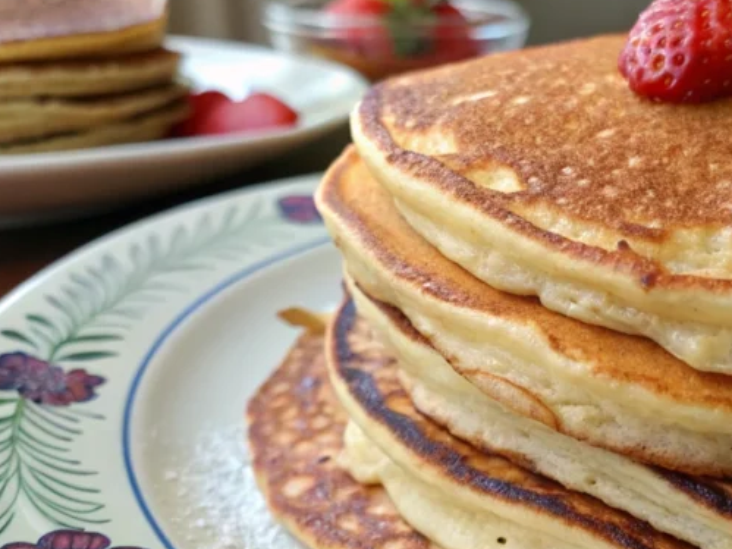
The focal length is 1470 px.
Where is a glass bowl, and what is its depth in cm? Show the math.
Position in the image: (388, 41)
Edge pixels: (264, 27), (525, 33)
Span in pixels = √((525 - 264)² + (33 - 27)²) = 261 px
Actual span ≈ 9.1 cm
Depth = focal length · actual span / span in pixels = 1470 · 9.1 / 261 = 51.3 cm
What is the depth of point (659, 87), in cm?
23.5
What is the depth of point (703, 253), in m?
0.207
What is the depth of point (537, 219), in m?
0.214
